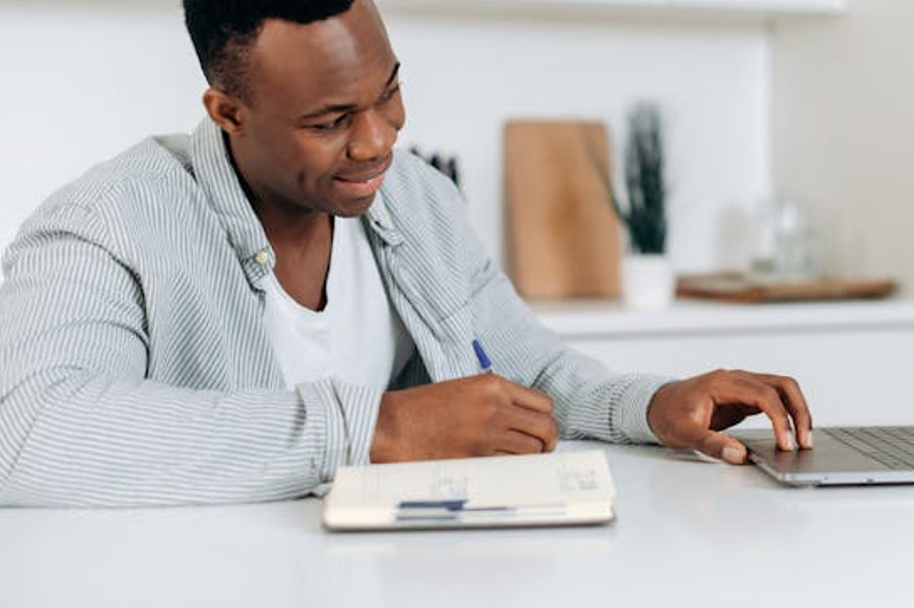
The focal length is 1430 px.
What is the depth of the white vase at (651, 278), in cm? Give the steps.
Edge pixels: (648, 254), (648, 309)
True span ≈ 11.8 cm
Span in the image = 309 − 254 = 55 px
Depth = focal length × true span ÷ span in the image = 1430 × 11.8 ÷ 55 = 306.8 cm
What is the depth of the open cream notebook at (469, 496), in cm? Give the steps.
Edge pixels: (324, 500), (616, 490)
True span ≈ 22.4 cm
Span in the image = √((616 − 324)² + (500 − 490)²) = 292 px
Depth = focal length × true span ÷ span in the image = 1430 × 22.4 ÷ 292 = 109.7 cm
